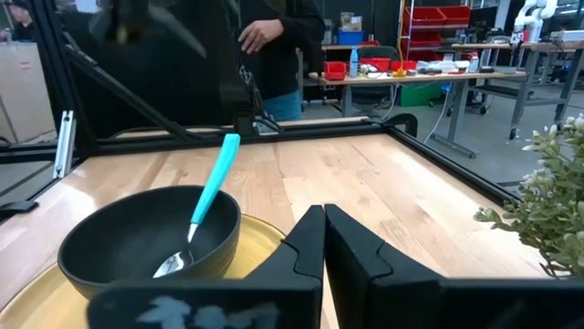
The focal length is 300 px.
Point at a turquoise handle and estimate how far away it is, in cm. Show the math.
Location: (228, 153)
Opposite edges: (198, 224), (235, 134)
Span in pixels = sqrt((235 - 198)^2 + (224 - 134)^2) = 97 px
Actual span ≈ 10.5 cm
Depth = focal length * actual span / span in pixels = 300 * 10.5 / 97 = 32.5 cm
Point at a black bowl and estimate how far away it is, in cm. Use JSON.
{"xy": [116, 247], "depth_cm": 29.3}
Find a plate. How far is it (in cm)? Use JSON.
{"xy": [47, 306], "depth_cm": 27.3}
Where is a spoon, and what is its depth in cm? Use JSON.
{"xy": [179, 257], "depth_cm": 30.3}
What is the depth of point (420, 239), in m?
0.370
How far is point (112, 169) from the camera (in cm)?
59.5
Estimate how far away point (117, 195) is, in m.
0.496
